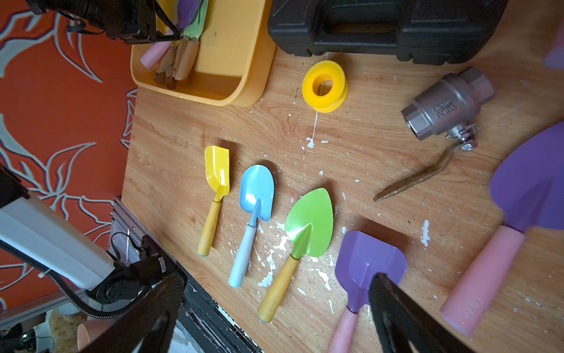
* **fingertip plane to the metal valve @ <446, 104>:** 13.2 cm
* **L/R of the metal valve @ <446, 104> w.r.t. gripper:** right
* **tool-frame up/down offset to the metal valve @ <446, 104>:** up by 5.8 cm
